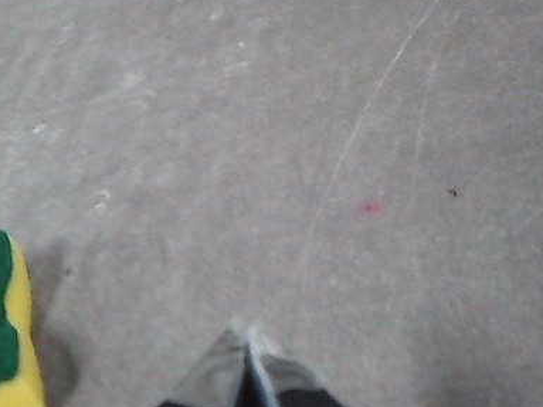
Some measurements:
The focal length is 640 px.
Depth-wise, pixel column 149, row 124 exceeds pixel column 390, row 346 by 17.3 centimeters.
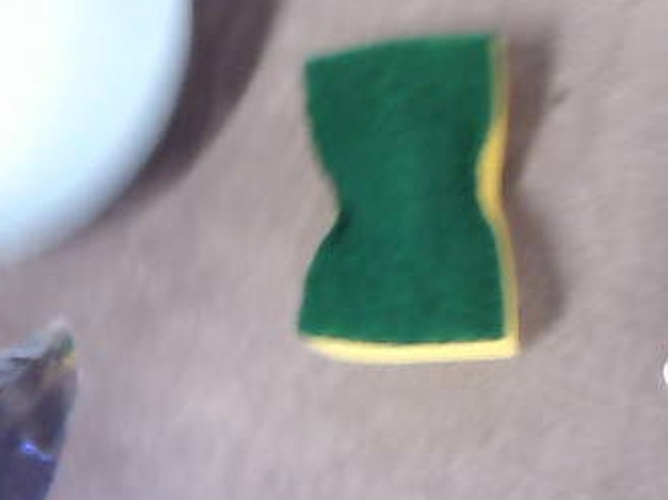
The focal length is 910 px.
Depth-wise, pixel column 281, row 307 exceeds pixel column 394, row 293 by 5.3 centimeters.
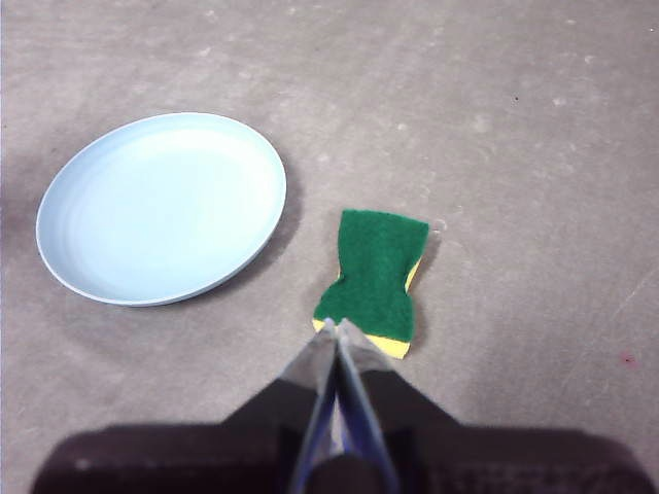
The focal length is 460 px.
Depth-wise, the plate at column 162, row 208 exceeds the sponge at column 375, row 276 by 7.3 centimeters.
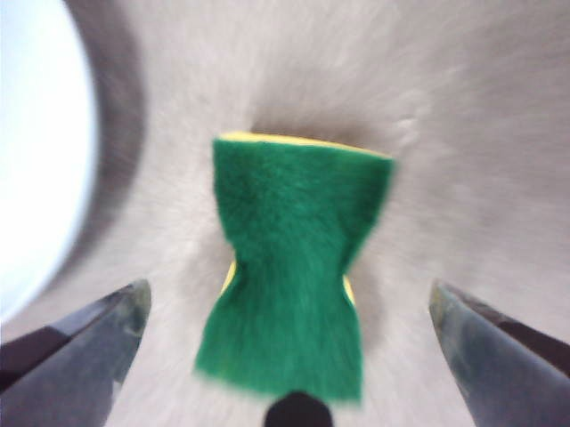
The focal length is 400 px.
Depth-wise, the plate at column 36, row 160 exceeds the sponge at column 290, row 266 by 2.8 centimeters.
